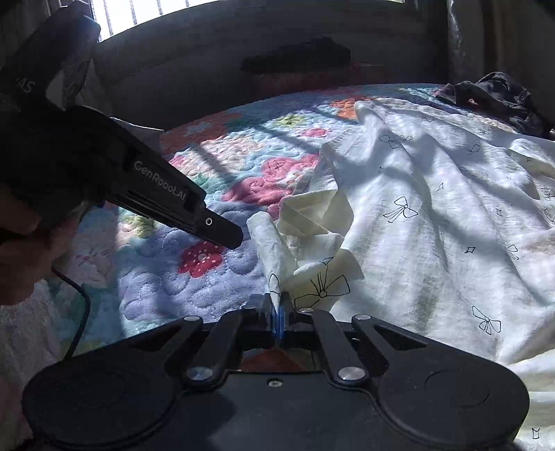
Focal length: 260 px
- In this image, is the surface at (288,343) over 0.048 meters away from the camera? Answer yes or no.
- Yes.
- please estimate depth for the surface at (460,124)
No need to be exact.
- Maybe 0.35 meters.
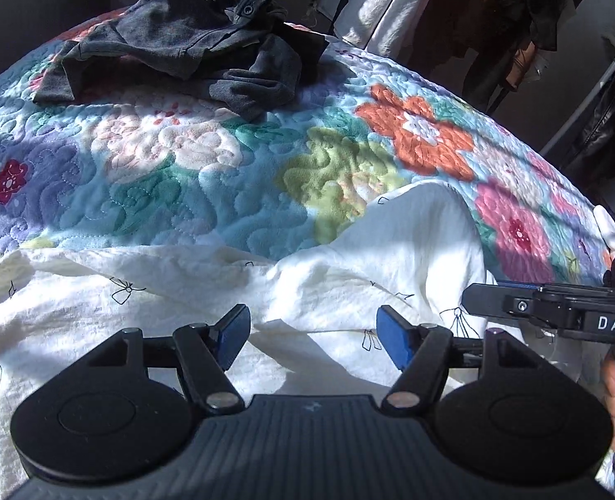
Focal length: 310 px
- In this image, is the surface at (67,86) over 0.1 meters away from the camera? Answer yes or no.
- Yes.
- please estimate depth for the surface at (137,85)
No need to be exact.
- Maybe 0.26 meters.
